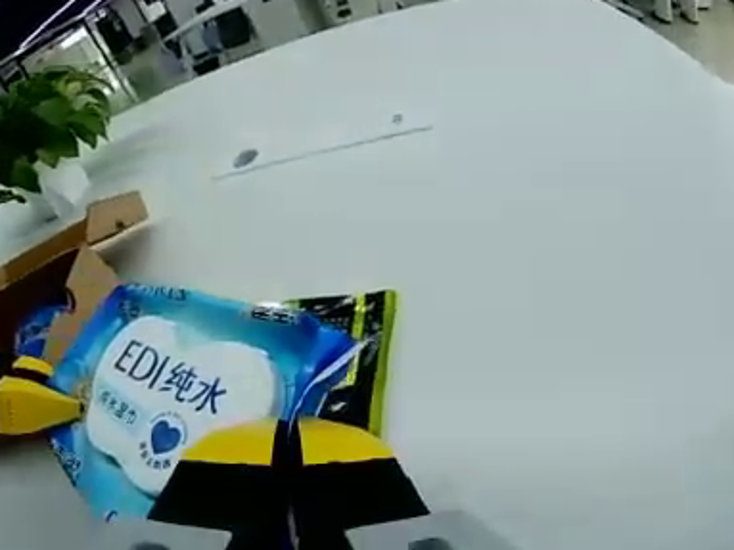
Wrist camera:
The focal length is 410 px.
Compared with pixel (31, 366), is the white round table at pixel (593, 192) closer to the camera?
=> no
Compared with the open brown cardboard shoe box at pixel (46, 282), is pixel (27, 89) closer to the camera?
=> no
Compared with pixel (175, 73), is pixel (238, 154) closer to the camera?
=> yes
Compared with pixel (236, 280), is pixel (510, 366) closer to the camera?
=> yes
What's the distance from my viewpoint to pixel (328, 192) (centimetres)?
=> That's 41.0 centimeters.
